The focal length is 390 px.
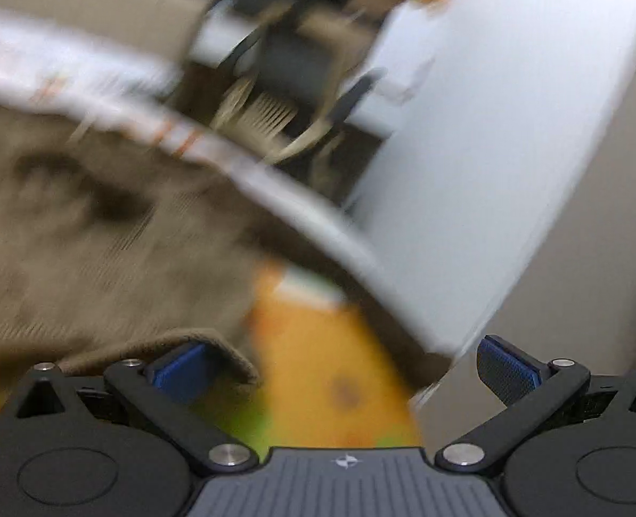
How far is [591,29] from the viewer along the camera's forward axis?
1.810ft

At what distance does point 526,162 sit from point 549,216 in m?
0.153

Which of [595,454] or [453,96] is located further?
[453,96]

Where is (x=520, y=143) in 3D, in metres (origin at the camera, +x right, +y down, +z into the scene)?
(0.407, -0.232, 0.714)

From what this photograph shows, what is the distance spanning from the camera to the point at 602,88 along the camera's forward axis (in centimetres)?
51.0

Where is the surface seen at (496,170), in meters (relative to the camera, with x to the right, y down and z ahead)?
(0.375, -0.185, 0.771)

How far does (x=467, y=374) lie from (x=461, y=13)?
4.411ft

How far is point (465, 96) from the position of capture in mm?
1028

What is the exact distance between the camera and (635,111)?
1.622 feet

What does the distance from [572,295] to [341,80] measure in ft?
2.999

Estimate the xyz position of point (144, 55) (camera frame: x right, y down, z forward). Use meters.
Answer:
(-0.686, -0.773, 1.307)

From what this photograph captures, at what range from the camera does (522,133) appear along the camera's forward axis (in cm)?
71.6

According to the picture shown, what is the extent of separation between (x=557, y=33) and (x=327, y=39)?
71.6 centimetres

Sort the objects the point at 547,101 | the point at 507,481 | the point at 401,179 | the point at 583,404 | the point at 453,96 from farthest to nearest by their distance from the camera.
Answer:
the point at 401,179 → the point at 453,96 → the point at 547,101 → the point at 583,404 → the point at 507,481

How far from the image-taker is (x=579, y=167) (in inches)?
21.34

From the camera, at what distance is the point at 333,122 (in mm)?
1189

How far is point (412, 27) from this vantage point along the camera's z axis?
1.493 meters

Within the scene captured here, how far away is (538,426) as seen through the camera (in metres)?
0.063

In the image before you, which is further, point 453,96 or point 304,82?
point 304,82

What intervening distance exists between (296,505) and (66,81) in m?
0.688

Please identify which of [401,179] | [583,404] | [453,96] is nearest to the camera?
[583,404]

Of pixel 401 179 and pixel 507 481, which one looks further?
pixel 401 179

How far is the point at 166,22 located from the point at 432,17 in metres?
1.119
